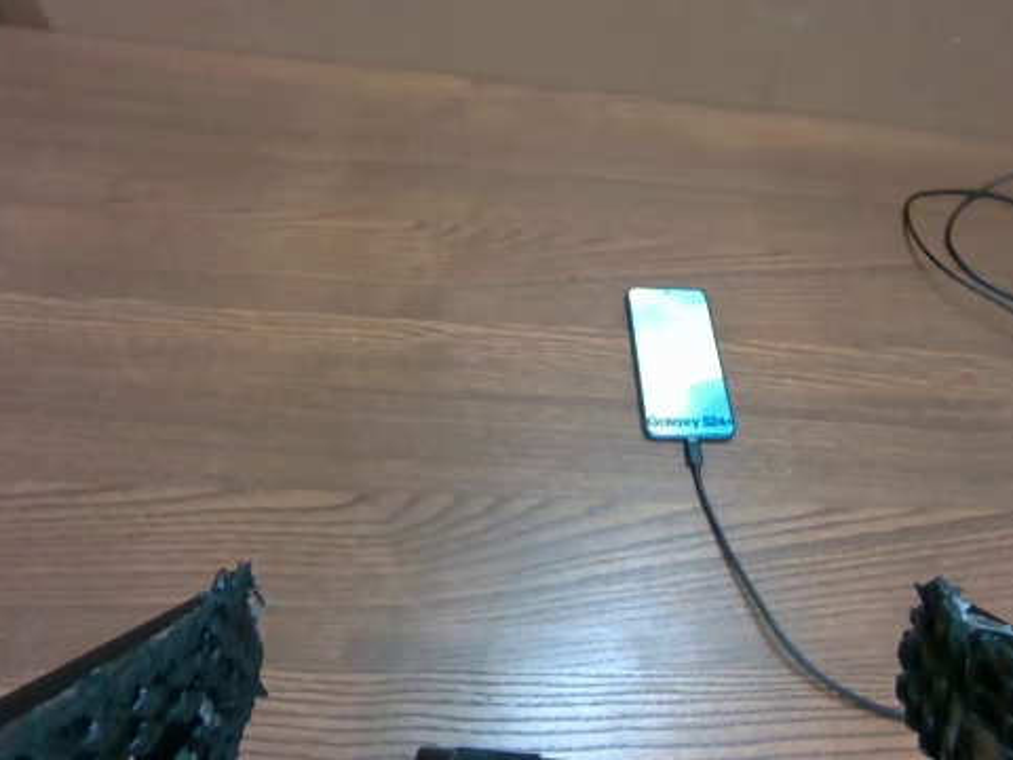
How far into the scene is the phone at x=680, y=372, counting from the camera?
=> 58.0 centimetres
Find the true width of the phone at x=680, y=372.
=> 7.7 centimetres
